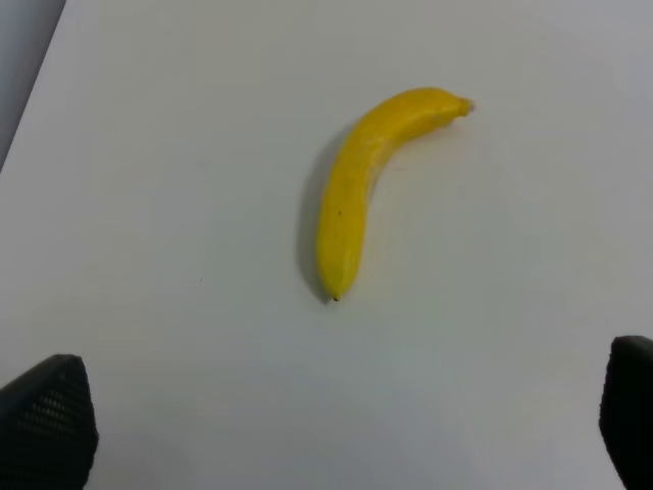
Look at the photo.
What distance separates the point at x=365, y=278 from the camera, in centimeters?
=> 40.1 cm.
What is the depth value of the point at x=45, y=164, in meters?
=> 0.456 m.
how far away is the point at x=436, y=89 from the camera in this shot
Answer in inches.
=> 18.2 in.
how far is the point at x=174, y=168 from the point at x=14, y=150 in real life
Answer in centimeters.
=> 12.2 cm.
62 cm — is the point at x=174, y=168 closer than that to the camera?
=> Yes.
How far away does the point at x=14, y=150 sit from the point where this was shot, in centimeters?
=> 46.4 cm.
